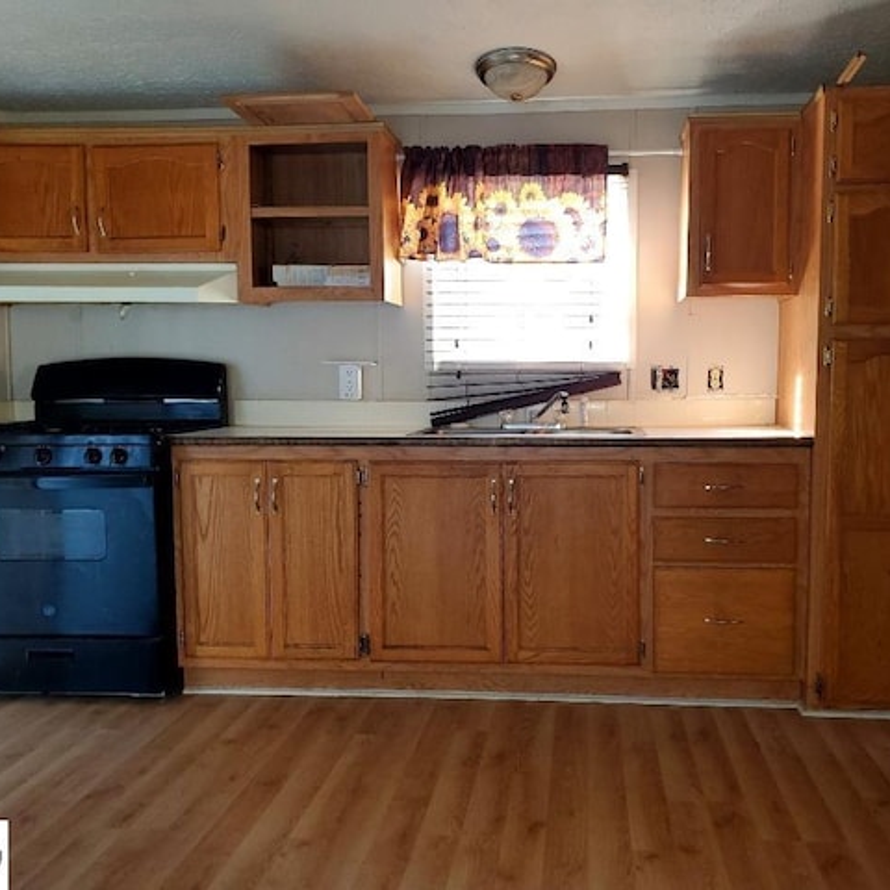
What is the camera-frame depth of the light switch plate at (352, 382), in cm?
335.2
